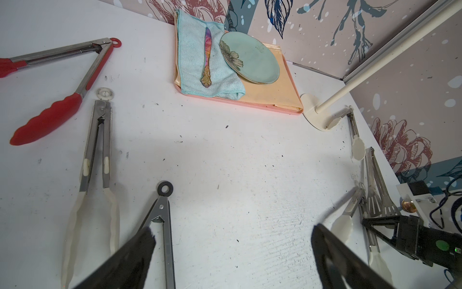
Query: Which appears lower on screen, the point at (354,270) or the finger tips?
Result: The point at (354,270).
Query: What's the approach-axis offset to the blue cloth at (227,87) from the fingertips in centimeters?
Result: Approximately 31.5 cm.
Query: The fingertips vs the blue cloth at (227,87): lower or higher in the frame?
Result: Lower.
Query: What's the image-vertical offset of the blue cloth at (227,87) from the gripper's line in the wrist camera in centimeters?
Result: 2.3 cm up.
